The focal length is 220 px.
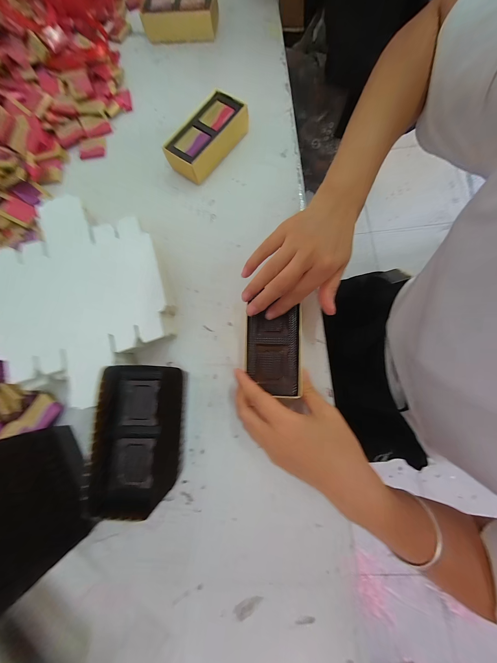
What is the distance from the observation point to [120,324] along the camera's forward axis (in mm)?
250

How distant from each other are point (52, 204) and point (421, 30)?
0.425m

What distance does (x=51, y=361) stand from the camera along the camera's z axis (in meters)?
0.241

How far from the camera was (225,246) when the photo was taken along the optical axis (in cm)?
28.9

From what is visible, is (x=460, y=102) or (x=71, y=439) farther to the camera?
(x=71, y=439)

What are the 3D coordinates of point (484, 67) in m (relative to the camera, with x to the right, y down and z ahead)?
(0.183, -0.204, 0.171)

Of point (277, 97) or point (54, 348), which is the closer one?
point (54, 348)

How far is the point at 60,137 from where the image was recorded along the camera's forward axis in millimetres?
340

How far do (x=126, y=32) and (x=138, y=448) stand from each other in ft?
2.184

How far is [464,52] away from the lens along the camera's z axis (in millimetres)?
179

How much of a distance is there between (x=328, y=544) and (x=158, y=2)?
2.557 feet

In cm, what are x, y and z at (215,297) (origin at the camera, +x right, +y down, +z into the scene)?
(-4.1, -4.3, 27.6)

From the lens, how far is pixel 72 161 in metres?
0.333

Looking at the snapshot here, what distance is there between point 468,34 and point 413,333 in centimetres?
26.5

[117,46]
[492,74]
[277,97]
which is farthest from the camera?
[117,46]

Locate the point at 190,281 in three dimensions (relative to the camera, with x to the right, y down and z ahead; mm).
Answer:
(-73, -63, 278)

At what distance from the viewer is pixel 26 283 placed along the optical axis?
255mm

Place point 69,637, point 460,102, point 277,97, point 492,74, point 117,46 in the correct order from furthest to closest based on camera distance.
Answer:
1. point 117,46
2. point 277,97
3. point 69,637
4. point 460,102
5. point 492,74

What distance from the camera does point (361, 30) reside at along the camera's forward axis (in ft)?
1.617

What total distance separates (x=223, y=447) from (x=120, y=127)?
19.17 inches

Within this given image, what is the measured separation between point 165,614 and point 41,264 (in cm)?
39.1

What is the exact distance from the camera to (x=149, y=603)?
8.57 inches

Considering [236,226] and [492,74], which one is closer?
[492,74]
